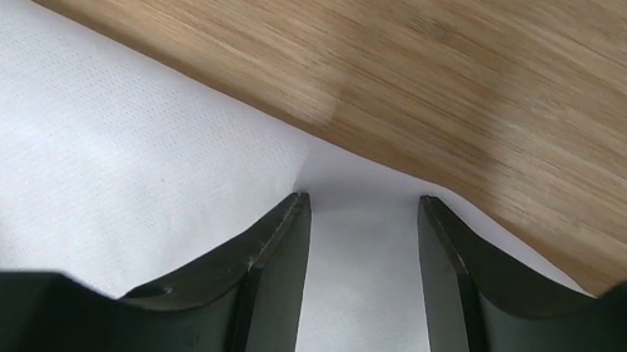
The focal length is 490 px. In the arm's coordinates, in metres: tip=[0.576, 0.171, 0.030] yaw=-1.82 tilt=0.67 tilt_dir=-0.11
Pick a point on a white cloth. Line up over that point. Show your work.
White cloth: pixel (113, 168)
Where the gripper would land: (363, 198)
Gap right in the picture ≈ -0.084 m
Gap up in the picture ≈ 0.006 m
Picture right, in the arm's axes = (cos(yaw), sin(yaw)) = (cos(-1.82), sin(-1.82)) = (-0.247, -0.969)
Picture up, in the arm's axes = (-sin(yaw), cos(yaw)) = (0.969, -0.247)
Move = gap right * picture right + gap up * picture up = -0.084 * (-0.247, -0.969) + 0.006 * (0.969, -0.247) = (0.027, 0.080) m
Target = tip + move = (0.576, 0.171) + (0.027, 0.080) = (0.603, 0.251) m
Length of the move = sqrt(0.027^2 + 0.080^2) = 0.084 m
Lined up before the move (within 0.02 m)? 0.084 >= 0.02, so no
